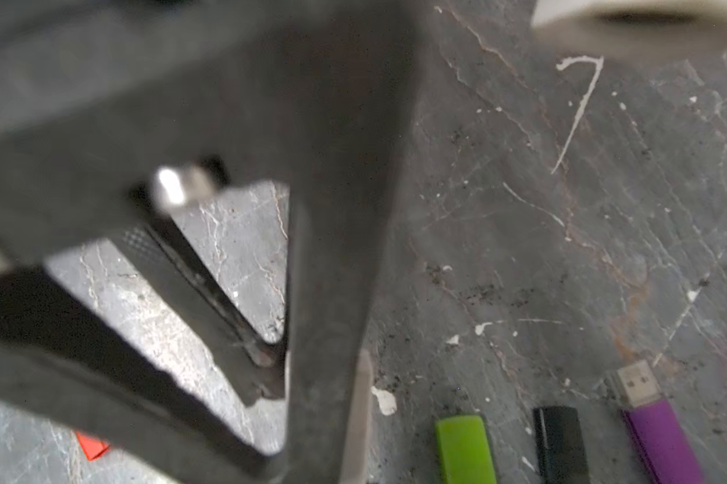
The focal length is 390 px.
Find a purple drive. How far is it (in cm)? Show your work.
Location: (665, 451)
Edge pixels: (634, 440), (677, 420)
Span in the image = √((677 - 634)² + (440 - 420)²) = 47 px
Real span ≈ 1.8 cm
Distance from the camera = focal length · real span / span in the image = 390 · 1.8 / 47 = 14.9 cm
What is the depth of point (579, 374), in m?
0.168
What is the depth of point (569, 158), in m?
0.189
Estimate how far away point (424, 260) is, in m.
0.180
